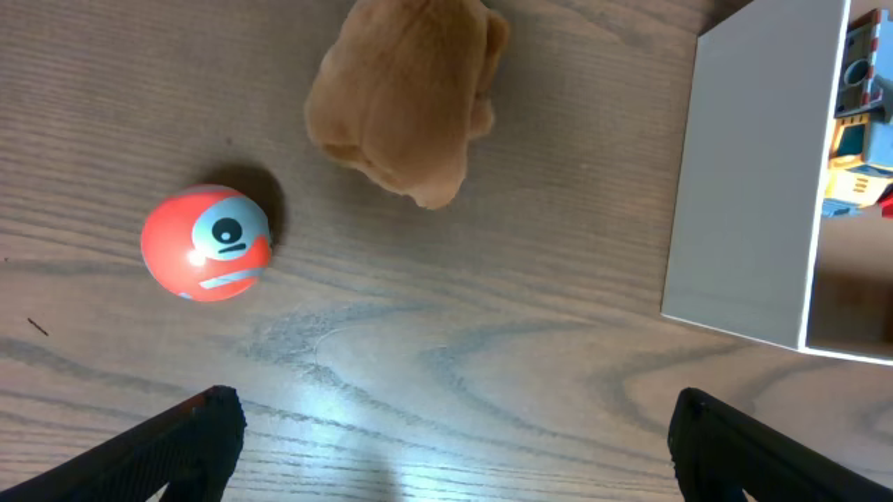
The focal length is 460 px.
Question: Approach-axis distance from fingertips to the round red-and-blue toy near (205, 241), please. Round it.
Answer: For the fingertips to be even with the round red-and-blue toy near (205, 241), the arm must advance 12 centimeters.

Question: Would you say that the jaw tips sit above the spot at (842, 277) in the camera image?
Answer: No.

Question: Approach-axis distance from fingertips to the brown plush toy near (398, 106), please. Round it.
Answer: For the fingertips to be even with the brown plush toy near (398, 106), the arm must advance 14 centimeters.

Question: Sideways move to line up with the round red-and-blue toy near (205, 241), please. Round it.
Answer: The left/right displacement of the round red-and-blue toy near (205, 241) relative to the tool tip is 11 centimeters left.

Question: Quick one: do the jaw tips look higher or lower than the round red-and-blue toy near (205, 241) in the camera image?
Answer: In the camera image, the jaw tips appear lower than the round red-and-blue toy near (205, 241).

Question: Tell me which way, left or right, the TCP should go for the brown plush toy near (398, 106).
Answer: Relative to the gripper, the brown plush toy near (398, 106) is on the left.

